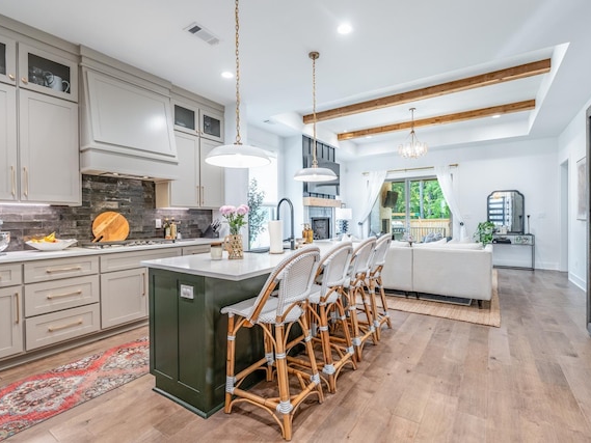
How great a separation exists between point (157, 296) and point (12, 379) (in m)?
1.39

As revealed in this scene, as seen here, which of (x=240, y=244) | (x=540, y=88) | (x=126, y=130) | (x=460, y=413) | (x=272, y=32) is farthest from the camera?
(x=540, y=88)

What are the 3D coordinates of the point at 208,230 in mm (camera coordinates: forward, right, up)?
(4877, -1319, -142)

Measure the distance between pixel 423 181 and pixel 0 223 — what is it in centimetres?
797

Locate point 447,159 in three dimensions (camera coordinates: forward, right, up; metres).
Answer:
(7.70, 3.69, 1.51)

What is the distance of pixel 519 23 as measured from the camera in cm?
271

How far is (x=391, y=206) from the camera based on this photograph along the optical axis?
28.2 feet

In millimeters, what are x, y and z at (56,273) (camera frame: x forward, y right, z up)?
(2803, -2058, -448)

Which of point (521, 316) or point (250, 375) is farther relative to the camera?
point (521, 316)

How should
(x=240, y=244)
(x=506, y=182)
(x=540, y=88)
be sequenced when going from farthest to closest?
(x=506, y=182) > (x=540, y=88) > (x=240, y=244)

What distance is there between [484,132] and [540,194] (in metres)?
1.78

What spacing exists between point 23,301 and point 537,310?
5.33 meters

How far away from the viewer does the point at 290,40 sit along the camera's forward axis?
3.06 m

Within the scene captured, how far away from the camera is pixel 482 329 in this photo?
10.8 ft

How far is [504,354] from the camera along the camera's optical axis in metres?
2.70

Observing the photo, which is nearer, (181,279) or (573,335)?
(181,279)

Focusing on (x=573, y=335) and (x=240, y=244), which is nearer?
(x=240, y=244)

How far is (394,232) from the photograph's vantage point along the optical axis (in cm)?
854

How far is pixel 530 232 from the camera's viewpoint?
22.3 ft

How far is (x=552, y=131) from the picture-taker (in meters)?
6.03

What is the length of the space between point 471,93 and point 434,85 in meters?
0.90

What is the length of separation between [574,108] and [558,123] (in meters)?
0.99

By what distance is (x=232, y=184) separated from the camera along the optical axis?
4779 millimetres
